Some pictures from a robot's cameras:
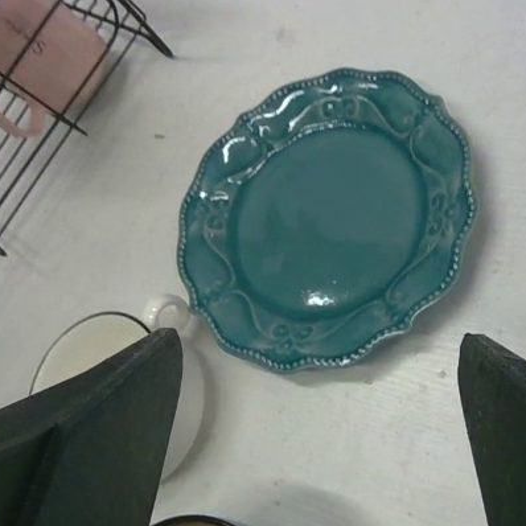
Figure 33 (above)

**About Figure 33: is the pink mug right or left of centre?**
Left

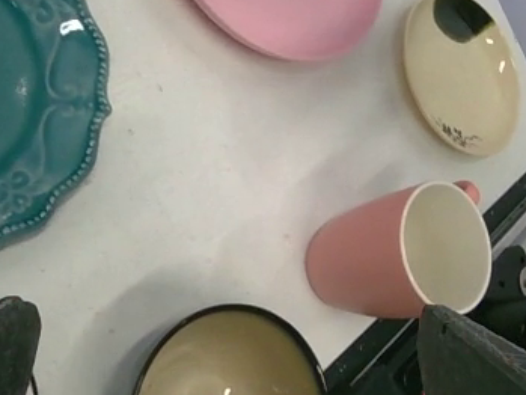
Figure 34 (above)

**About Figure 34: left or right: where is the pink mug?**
Right

